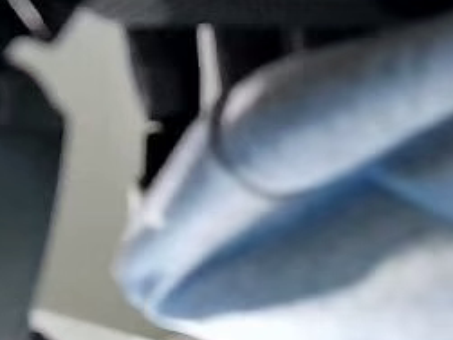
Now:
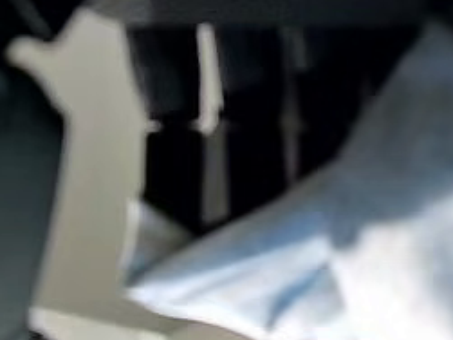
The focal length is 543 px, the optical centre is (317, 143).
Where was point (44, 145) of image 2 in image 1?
on the gripper
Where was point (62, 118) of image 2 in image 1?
on the gripper
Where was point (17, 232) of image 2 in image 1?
on the gripper
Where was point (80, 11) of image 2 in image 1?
on the gripper
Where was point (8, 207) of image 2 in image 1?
on the gripper
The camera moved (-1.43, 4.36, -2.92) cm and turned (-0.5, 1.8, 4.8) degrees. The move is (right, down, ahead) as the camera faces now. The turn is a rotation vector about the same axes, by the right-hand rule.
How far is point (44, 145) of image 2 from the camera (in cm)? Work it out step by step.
In image 1: it moves with the camera, so can't triangulate
Depth by eye ~ 6.8 cm
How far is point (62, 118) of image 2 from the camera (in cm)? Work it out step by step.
In image 1: it moves with the camera, so can't triangulate
Depth by eye ~ 7.0 cm
